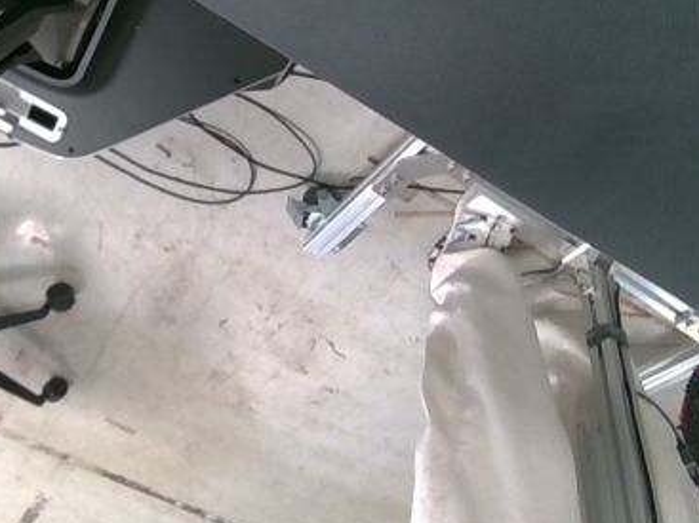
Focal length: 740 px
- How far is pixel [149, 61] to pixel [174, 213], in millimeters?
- 723 millimeters
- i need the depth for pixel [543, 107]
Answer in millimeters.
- 208 millimeters
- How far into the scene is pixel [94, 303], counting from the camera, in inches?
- 72.4 inches
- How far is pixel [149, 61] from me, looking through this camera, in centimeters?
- 87.5 centimeters
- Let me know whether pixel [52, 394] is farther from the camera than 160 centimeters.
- yes
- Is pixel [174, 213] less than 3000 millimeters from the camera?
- yes
